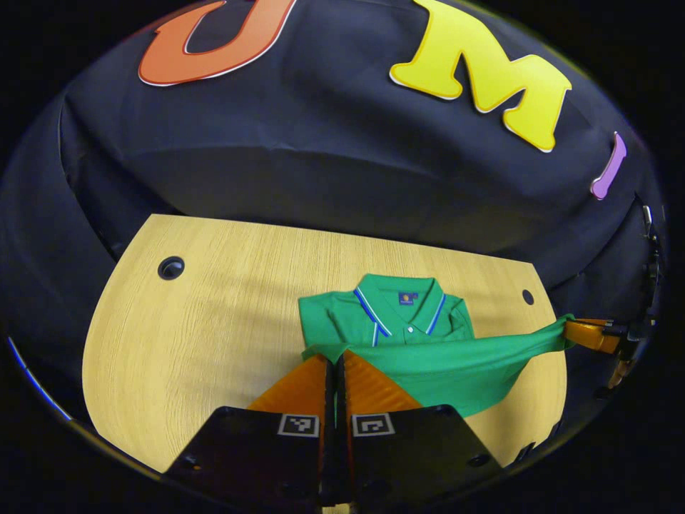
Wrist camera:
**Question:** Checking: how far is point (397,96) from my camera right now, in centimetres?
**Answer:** ~24.6 cm

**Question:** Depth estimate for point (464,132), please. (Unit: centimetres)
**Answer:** ~28.0 cm

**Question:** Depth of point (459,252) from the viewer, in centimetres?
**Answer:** ~52.2 cm

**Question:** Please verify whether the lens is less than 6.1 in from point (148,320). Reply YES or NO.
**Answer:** NO

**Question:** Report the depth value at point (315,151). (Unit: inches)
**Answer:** ~12.8 in

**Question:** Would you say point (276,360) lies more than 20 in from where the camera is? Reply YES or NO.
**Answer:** NO

